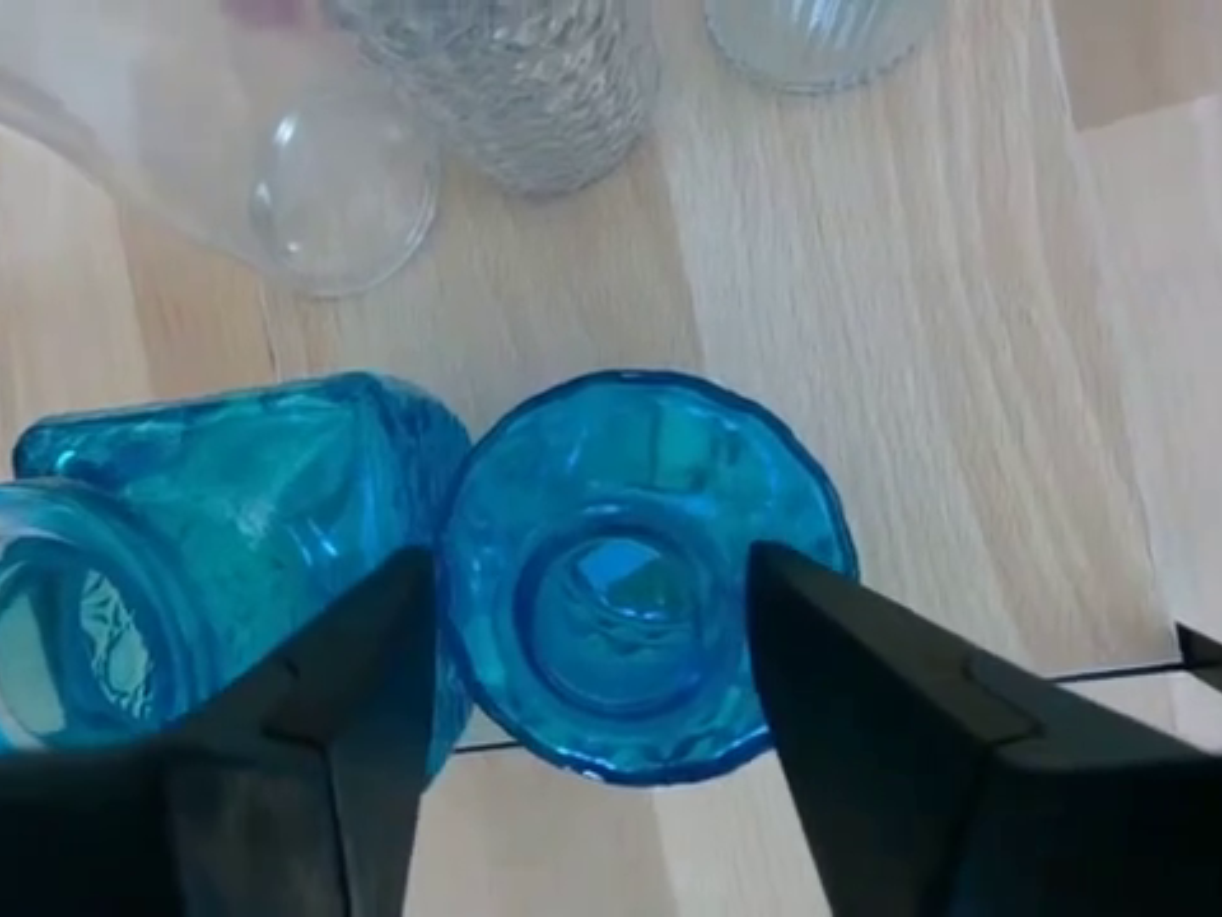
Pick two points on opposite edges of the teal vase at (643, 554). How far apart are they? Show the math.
Actual size ≈ 5.6 cm
Opposite edges: (545, 760), (722, 390)
Size in the image = sqrt((722 - 545)^2 + (760 - 390)^2) = 410 px
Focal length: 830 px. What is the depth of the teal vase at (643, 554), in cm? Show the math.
Depth = focal length * actual size / size in the image = 830 * 5.6 / 410 = 11.3 cm
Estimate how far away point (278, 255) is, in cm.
26.3
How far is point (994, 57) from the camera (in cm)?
18.3
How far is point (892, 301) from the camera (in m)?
0.190
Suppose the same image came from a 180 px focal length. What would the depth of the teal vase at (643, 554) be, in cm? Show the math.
Depth = focal length * actual size / size in the image = 180 * 5.6 / 410 = 2.5 cm
